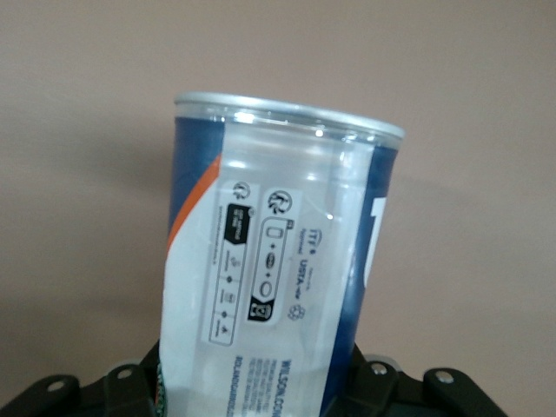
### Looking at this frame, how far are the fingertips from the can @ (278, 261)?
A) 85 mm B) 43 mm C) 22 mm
A)

